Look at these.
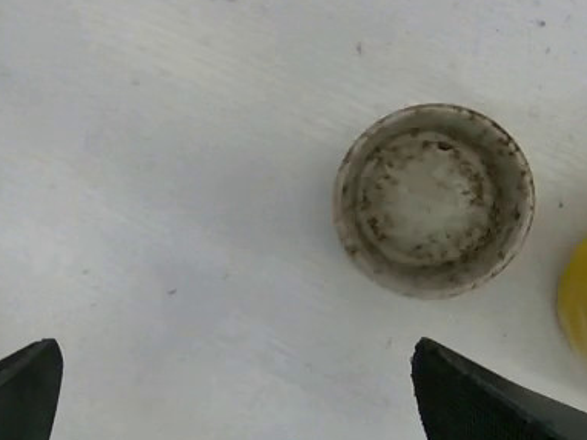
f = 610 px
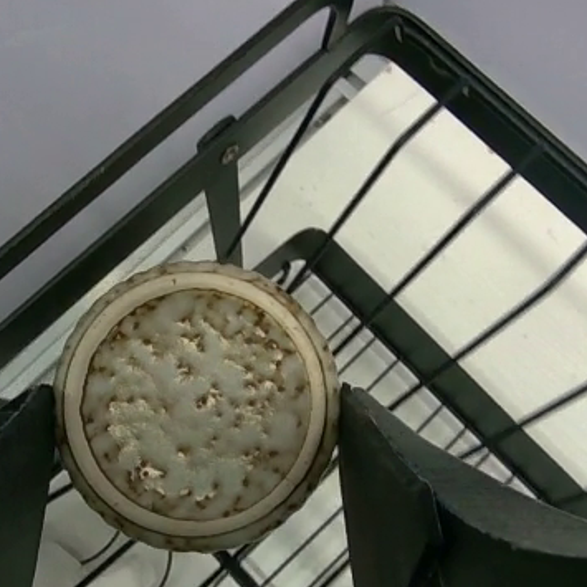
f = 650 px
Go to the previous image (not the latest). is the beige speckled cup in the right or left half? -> right
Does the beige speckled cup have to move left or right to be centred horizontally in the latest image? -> right
